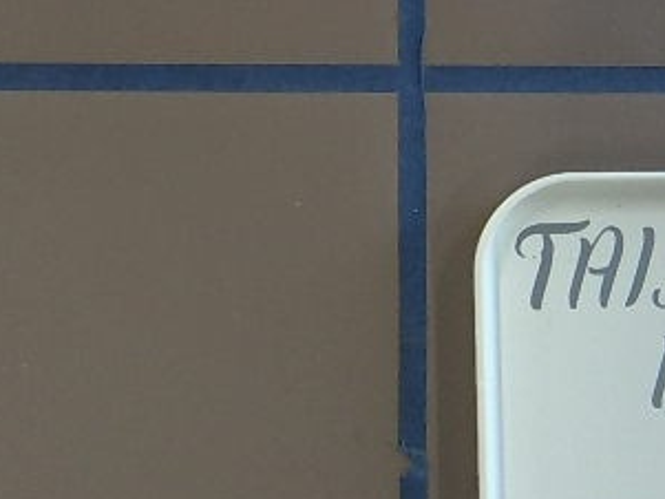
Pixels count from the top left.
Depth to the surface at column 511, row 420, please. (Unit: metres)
About 0.373 m.
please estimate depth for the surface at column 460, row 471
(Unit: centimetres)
About 37.4 cm.
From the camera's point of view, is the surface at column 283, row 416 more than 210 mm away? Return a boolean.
True
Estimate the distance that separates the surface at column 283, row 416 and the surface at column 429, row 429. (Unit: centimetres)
About 5.2 cm.
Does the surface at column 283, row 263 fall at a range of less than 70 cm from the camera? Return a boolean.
True
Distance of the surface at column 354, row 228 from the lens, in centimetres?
About 36.7 cm.
